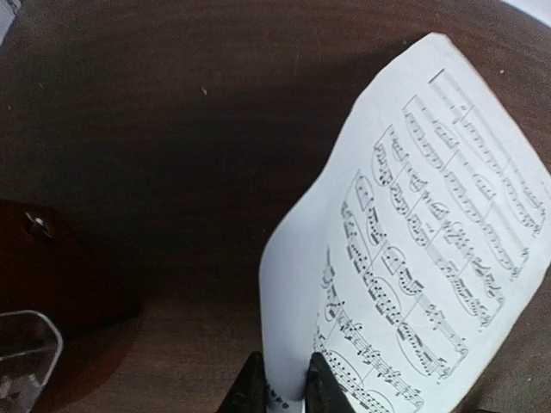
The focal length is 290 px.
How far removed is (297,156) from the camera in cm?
16.6

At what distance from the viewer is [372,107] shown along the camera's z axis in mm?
173

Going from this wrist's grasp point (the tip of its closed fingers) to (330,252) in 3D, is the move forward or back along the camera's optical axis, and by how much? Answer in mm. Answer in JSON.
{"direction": "forward", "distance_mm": 62}

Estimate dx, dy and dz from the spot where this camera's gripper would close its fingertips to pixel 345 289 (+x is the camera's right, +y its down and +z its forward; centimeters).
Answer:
(3.3, -1.3, 6.0)

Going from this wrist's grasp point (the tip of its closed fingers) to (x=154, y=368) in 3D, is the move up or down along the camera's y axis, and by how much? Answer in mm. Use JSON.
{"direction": "down", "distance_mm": 37}

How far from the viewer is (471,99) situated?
0.184 meters

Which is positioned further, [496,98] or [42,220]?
[496,98]

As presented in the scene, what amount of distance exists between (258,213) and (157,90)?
4.18 inches

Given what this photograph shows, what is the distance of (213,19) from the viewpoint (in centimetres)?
17.7

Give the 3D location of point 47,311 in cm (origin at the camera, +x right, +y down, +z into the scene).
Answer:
(-9.0, 3.7, 8.1)

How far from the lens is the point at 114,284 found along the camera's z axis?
14.4cm

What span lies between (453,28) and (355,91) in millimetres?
144

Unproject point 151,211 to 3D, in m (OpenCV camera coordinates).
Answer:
(-0.076, -0.003, 0.155)

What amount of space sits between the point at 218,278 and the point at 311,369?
0.087m

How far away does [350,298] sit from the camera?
15.2 centimetres

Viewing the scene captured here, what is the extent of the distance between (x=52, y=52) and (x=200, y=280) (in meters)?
0.229

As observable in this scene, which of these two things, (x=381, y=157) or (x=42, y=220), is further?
(x=381, y=157)

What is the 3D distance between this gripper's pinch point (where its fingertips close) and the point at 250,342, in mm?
62

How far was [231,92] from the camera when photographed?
0.169 metres

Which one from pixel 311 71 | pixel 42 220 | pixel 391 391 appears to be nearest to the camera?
pixel 42 220

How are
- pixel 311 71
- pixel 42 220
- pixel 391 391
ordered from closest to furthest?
pixel 42 220 < pixel 391 391 < pixel 311 71

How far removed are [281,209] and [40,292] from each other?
12.8 centimetres

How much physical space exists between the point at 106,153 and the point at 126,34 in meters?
0.101

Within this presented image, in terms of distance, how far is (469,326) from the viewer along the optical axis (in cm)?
15.8

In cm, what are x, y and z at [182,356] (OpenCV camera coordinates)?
(-5.7, 8.0, 14.5)

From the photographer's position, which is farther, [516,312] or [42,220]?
[516,312]

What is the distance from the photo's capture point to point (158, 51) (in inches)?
6.70
